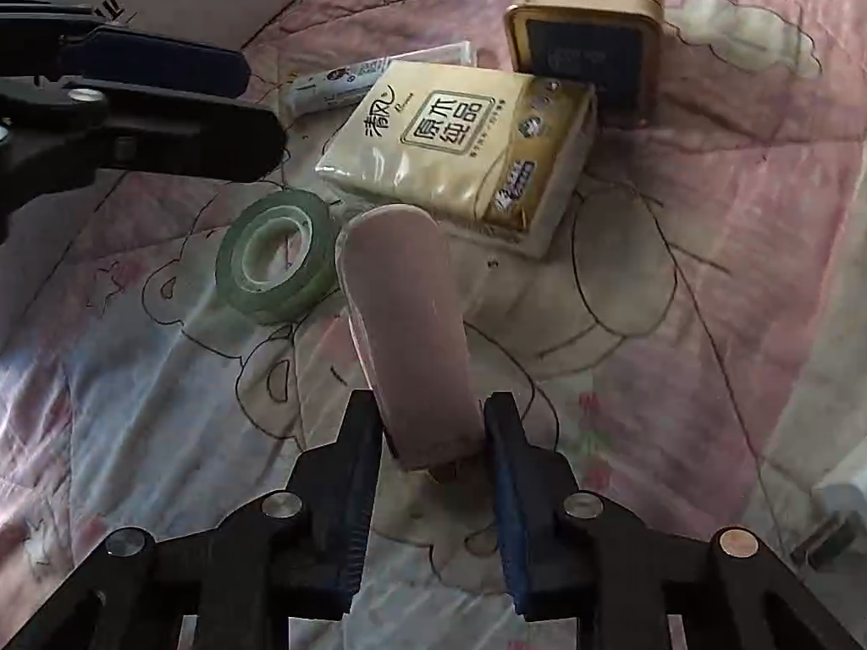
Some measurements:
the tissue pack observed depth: 14.0 centimeters
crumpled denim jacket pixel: Not found
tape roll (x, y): (278, 257)
